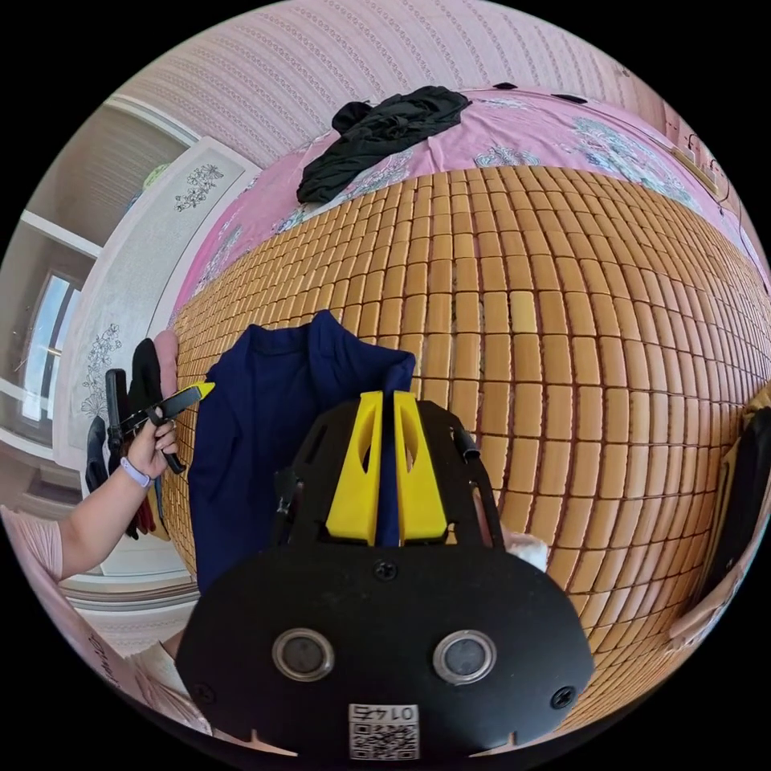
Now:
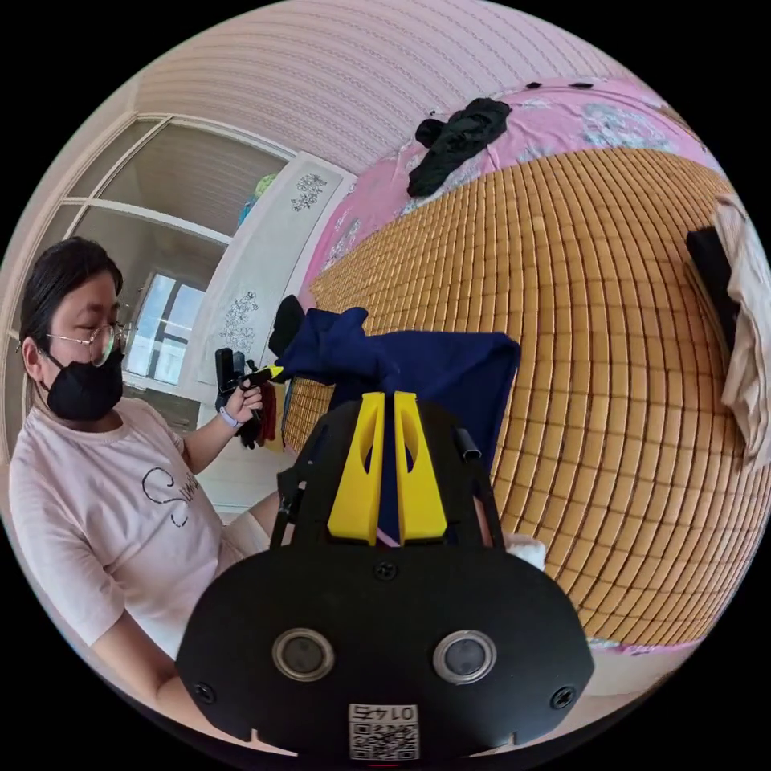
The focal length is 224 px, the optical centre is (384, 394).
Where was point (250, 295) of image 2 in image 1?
[113, 329]
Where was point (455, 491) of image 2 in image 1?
on the gripper
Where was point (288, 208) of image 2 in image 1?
[171, 207]
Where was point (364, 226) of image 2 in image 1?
[240, 241]
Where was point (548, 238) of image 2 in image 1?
[545, 366]
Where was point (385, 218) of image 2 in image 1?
[262, 234]
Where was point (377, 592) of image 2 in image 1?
on the gripper
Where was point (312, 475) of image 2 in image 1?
on the gripper
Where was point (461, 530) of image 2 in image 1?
on the gripper
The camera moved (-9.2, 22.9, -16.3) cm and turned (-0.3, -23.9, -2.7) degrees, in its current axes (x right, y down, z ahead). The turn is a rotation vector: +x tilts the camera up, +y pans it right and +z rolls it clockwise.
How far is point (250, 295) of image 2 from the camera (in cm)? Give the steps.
Same point in image 1: (113, 329)
Lens distortion: too large to triangulate
Depth ~ 109.1 cm
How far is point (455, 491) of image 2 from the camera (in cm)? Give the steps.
Same point in image 1: it moves with the camera, so can't triangulate
Depth ~ 6.7 cm
